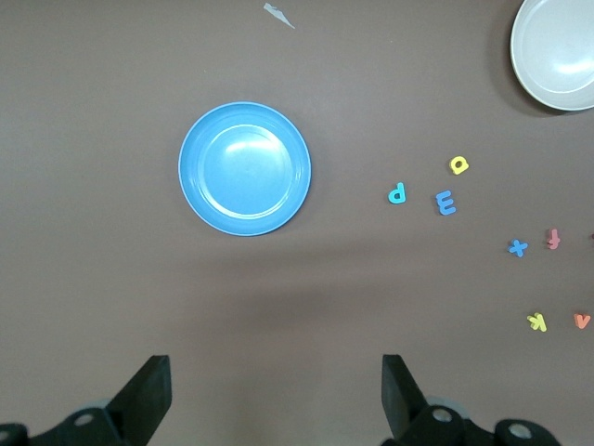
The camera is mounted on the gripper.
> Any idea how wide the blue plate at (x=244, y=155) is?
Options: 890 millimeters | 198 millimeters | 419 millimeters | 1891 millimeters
198 millimeters
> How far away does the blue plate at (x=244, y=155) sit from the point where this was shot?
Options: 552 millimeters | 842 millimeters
552 millimeters
